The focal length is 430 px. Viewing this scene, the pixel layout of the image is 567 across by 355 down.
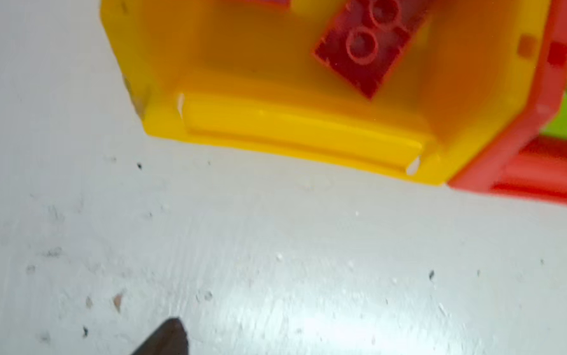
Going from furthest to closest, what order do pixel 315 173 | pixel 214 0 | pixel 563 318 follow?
1. pixel 563 318
2. pixel 315 173
3. pixel 214 0

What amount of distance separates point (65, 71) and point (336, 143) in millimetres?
121

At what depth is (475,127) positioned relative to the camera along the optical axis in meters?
0.134

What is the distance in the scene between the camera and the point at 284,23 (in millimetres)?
186

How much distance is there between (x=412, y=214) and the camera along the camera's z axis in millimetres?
212

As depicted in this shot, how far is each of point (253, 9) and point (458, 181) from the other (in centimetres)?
11.1

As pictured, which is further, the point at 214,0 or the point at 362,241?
the point at 362,241

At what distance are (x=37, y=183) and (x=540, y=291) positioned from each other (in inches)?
9.88

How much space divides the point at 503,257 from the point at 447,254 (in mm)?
31

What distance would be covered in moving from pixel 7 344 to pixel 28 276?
0.032 m

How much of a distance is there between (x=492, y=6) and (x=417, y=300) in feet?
0.485

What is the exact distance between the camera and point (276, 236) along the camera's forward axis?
21.6cm

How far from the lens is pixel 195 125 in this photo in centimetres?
16.3

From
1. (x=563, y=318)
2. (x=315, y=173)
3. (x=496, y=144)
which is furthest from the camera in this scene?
(x=563, y=318)

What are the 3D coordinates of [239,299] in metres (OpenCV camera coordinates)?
(-0.018, 0.053, 0.225)

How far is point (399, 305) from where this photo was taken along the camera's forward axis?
0.740 ft

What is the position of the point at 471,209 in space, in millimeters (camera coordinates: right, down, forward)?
(97, 15, 211)

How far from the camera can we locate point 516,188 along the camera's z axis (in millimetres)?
172

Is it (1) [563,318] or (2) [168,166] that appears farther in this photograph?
(1) [563,318]

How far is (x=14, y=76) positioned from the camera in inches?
7.78

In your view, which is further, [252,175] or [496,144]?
[252,175]

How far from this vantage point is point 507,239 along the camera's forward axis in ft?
0.707

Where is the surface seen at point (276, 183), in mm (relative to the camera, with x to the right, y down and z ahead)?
(-2, 1, 209)
